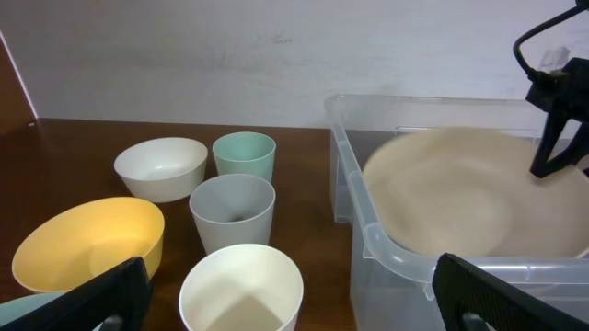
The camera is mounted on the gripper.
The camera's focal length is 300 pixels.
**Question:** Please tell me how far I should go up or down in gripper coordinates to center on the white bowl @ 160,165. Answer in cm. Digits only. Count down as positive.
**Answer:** 12.5

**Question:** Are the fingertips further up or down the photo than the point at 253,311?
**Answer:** up

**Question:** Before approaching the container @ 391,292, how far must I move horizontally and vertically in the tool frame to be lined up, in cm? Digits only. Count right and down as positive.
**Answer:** 6.1, 8.2

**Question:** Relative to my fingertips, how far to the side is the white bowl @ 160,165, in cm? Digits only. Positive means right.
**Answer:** -20.5

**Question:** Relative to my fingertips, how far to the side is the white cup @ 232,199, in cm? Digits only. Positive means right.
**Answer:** -6.6

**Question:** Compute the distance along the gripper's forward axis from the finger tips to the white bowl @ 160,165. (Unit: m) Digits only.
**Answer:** 0.335

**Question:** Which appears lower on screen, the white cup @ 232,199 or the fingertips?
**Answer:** the fingertips

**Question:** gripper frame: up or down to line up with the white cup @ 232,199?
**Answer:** down

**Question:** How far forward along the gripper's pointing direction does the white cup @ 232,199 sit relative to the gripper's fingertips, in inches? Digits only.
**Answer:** 7.7

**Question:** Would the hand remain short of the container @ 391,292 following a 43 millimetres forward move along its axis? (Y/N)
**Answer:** Y

